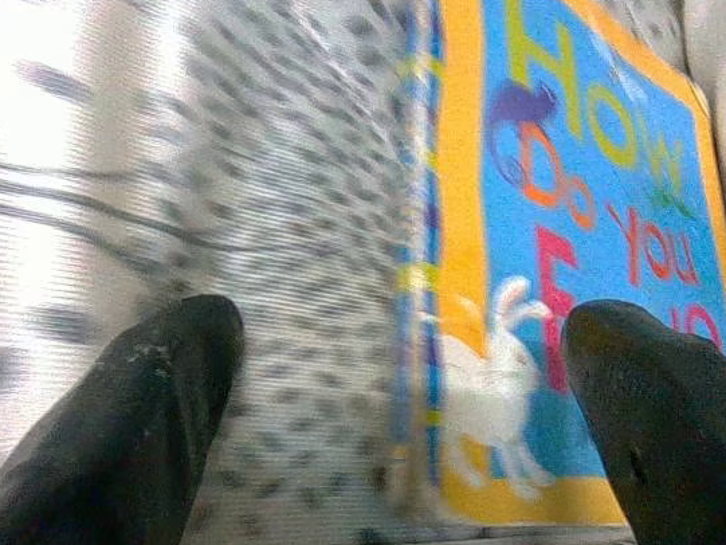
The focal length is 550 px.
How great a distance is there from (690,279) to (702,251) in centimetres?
1.8

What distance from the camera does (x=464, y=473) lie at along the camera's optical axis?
0.370ft

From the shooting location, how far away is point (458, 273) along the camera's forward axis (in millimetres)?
127

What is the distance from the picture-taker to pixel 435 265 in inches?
4.93

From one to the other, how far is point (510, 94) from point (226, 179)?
0.09m

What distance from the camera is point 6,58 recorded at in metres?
0.09

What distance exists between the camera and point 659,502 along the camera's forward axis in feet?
0.23

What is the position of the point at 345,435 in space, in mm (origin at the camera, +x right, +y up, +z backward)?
(-3, -33, -109)

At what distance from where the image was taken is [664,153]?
0.20 m

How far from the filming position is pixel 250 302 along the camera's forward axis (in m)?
0.11

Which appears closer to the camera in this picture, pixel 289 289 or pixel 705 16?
pixel 289 289

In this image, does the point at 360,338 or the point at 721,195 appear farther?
the point at 721,195

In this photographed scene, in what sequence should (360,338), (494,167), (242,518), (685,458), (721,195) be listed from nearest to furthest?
(685,458) → (242,518) → (360,338) → (494,167) → (721,195)

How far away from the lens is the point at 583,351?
96mm

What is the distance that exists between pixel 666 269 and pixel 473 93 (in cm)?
9.4

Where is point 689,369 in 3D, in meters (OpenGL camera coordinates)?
(0.042, -0.012, -0.069)

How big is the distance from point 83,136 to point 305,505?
0.08 m

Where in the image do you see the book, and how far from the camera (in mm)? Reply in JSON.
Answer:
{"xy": [576, 265], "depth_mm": 151}
